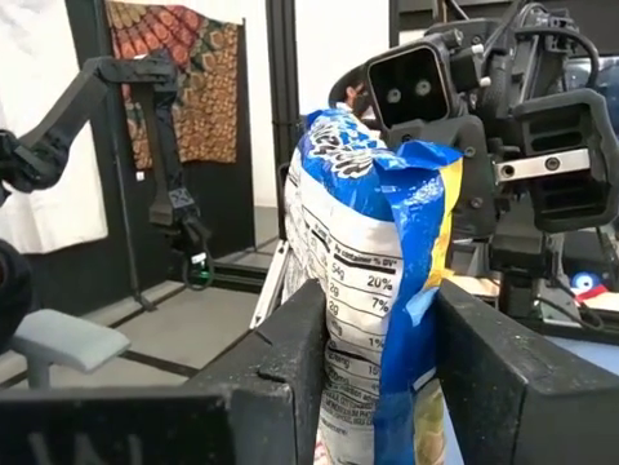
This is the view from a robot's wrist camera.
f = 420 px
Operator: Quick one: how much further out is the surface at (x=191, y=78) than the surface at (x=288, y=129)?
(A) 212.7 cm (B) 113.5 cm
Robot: A
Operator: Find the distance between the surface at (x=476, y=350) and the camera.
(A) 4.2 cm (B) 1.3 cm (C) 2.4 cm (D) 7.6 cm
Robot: D
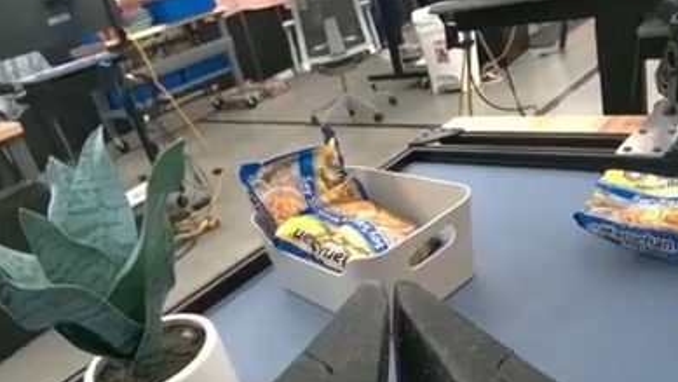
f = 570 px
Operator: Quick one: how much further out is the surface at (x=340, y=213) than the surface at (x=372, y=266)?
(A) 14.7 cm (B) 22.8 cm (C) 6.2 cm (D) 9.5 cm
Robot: D
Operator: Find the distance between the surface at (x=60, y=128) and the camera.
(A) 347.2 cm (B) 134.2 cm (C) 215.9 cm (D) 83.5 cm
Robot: A
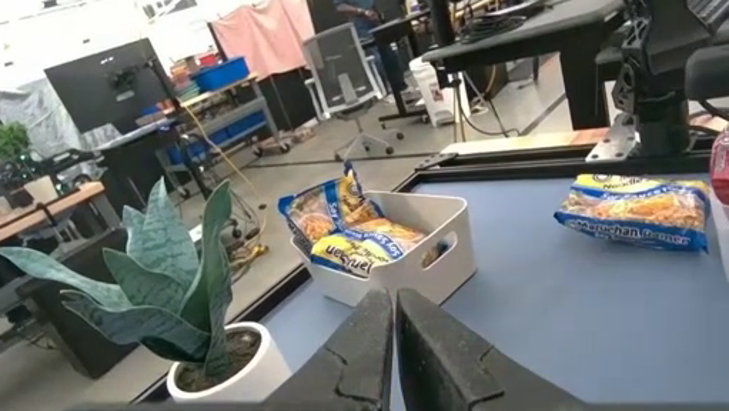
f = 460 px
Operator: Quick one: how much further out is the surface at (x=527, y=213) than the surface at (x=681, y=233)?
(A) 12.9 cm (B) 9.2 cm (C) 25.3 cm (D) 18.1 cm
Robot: D
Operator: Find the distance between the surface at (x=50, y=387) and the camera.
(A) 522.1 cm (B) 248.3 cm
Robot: B
